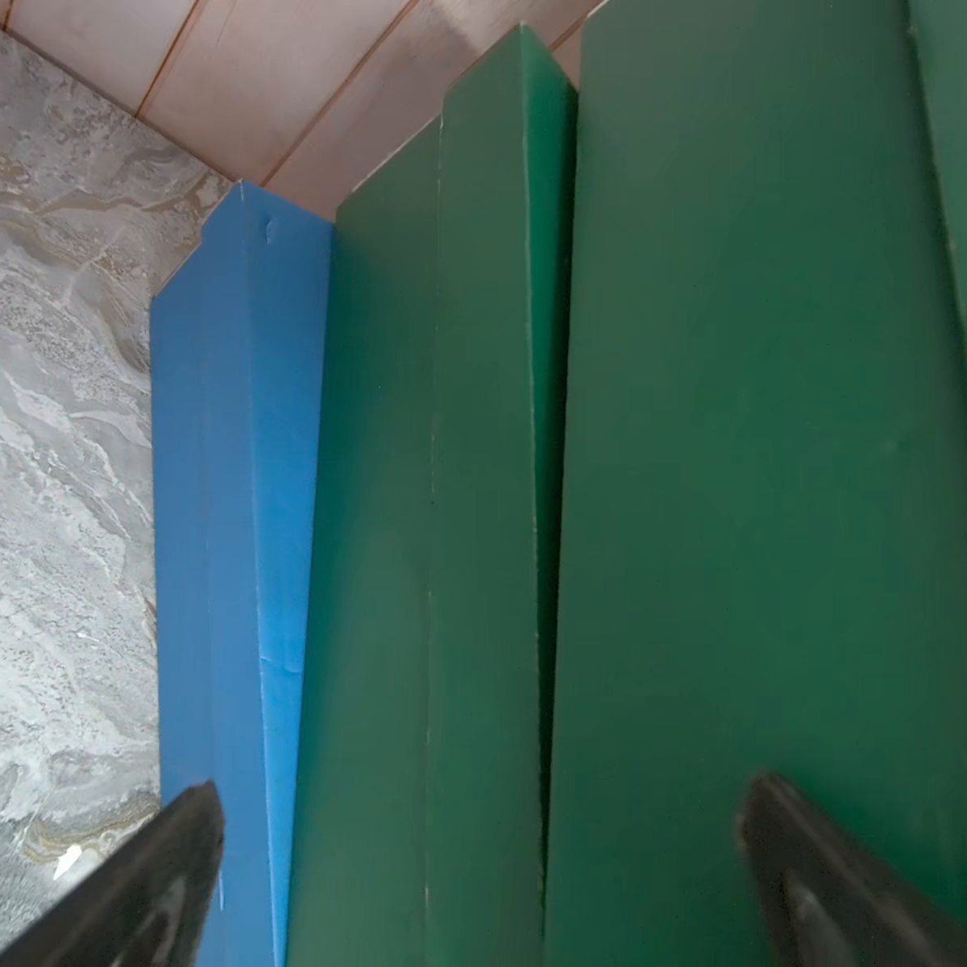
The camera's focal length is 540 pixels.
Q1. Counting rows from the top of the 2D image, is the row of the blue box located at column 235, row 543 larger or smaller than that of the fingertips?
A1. The row number is smaller for the blue box located at column 235, row 543.

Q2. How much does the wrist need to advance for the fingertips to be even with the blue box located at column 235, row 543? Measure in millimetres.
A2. About 127 millimetres along the axis.

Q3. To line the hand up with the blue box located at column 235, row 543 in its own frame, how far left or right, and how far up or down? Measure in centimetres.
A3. Move 10.2 centimetres left and 2.9 centimetres down.

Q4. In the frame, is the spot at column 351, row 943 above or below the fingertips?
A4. In the frame, the spot at column 351, row 943 is below the fingertips.

